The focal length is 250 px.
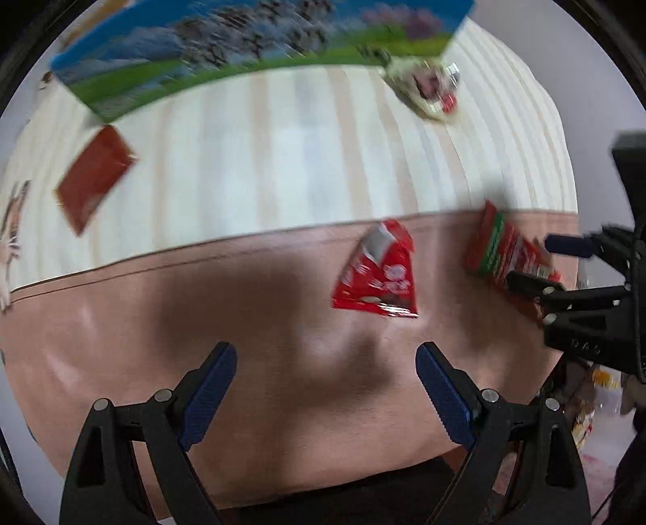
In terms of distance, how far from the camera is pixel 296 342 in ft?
0.569

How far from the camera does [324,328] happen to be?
6.93 inches

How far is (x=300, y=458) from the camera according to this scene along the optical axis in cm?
16.9

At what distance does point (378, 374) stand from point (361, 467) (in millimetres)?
100

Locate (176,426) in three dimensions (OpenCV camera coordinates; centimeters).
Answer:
(-5.0, 5.1, 6.1)

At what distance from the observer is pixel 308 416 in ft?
0.563

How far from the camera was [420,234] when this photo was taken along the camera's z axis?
0.607 ft

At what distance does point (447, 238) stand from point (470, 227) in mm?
30

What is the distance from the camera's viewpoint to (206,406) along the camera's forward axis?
81mm

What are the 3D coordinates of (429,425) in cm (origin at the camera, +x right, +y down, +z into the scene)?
(9.6, 13.8, 18.2)

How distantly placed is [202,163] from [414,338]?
216mm

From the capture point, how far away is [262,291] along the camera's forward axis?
6.77 inches

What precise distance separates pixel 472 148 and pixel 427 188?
0.085 meters

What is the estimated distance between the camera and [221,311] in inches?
6.61
